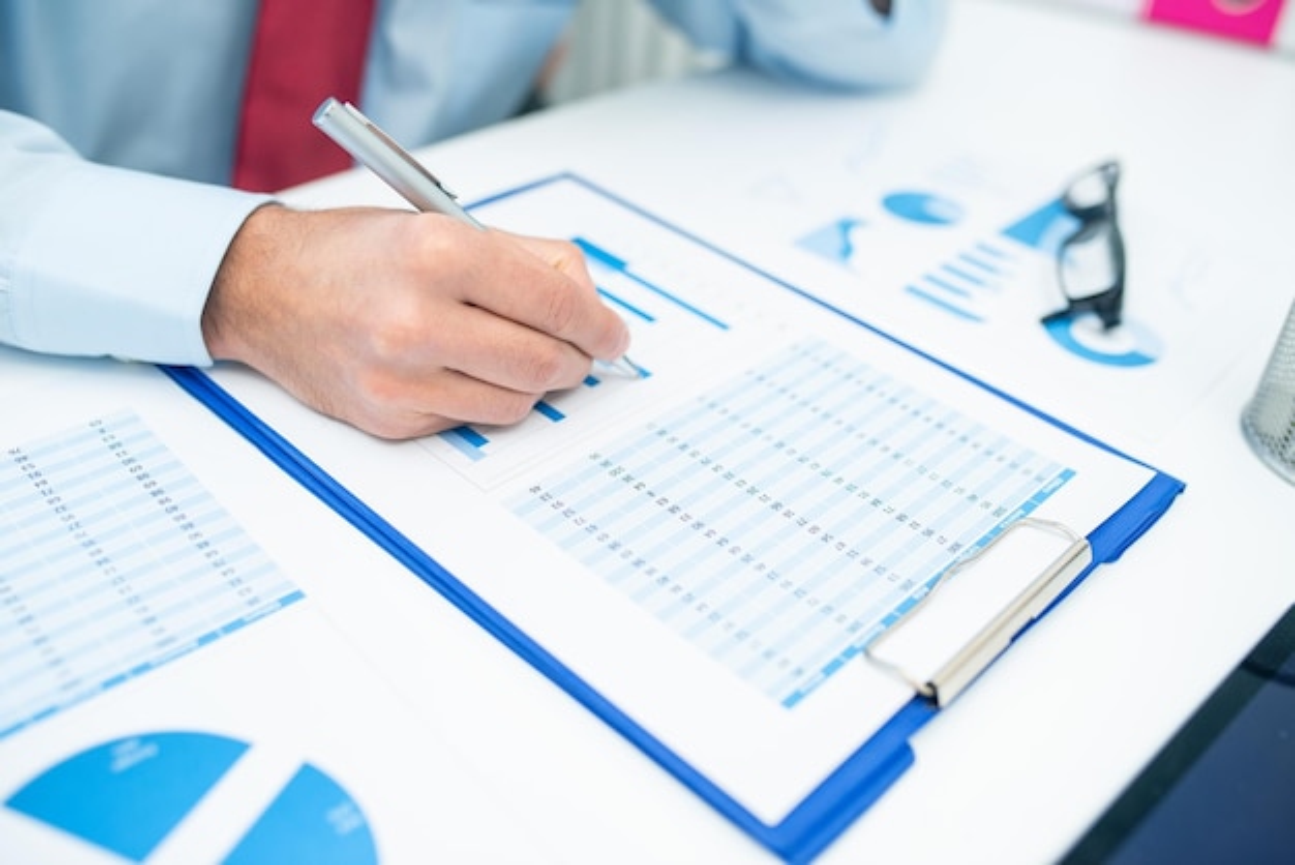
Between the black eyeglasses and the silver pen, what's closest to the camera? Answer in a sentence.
Comparing how far the black eyeglasses and the silver pen are from the camera, the nearer is the silver pen.
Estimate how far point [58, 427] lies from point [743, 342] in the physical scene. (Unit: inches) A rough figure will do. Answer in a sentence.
As the crow flies, point [743, 342] to point [58, 427] is 10in.
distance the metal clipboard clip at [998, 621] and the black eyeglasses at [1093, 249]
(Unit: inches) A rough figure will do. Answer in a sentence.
The real-world distance between the metal clipboard clip at [998, 621] and the black eyeglasses at [1093, 249] is approximately 11in.
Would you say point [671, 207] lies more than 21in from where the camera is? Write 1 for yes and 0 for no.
1
